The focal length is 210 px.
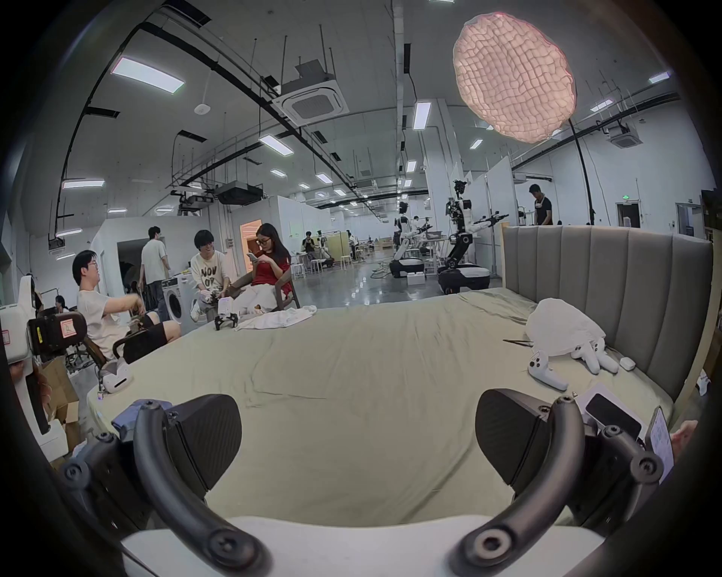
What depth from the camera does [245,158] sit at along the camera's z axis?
5714mm

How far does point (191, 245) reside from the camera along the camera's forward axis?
5792 mm

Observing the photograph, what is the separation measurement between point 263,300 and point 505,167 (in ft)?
10.449

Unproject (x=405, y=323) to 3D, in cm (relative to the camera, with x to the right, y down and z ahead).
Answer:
(18.2, 14.3, 86.7)

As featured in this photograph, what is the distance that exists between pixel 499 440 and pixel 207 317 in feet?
7.248

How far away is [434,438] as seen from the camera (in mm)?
316

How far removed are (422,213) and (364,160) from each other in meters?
2.991

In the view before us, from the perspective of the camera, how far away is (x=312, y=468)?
0.280 meters

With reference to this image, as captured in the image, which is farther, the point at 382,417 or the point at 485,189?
the point at 485,189

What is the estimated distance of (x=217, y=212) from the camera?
6.384 meters

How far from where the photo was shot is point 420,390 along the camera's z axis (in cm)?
46.1

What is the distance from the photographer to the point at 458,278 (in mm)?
2514

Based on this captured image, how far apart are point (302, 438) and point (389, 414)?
0.618 ft

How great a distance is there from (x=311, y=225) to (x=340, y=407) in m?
8.106

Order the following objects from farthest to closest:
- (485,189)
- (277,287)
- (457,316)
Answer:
(485,189) > (277,287) > (457,316)

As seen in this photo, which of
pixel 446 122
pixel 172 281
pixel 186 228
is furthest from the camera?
pixel 186 228

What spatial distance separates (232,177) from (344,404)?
27.356 feet

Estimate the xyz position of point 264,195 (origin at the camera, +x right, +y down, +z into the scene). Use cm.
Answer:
(-359.1, -347.7, 697.1)

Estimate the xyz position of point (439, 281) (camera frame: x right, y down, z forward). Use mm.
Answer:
(1056, -104, 2786)

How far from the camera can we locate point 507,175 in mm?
2102

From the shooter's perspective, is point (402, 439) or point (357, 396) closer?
point (402, 439)

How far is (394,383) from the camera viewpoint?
0.503m
